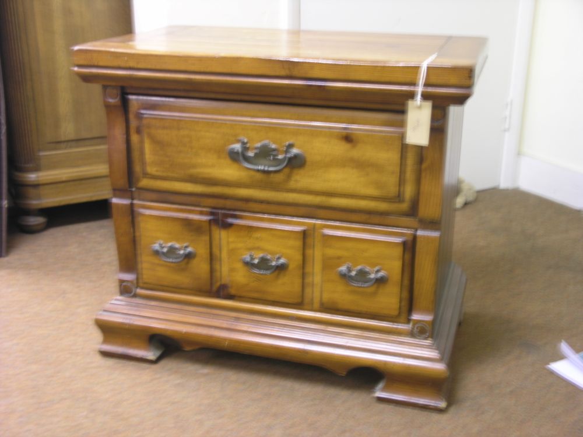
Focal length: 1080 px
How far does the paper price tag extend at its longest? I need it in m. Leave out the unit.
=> 0.07
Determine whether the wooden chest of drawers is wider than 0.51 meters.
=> Yes.
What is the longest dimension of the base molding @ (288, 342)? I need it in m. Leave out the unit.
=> 0.57
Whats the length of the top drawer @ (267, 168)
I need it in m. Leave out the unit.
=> 0.46
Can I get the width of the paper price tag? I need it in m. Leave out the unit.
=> 0.04
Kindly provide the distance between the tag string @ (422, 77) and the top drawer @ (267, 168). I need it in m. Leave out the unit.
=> 0.29
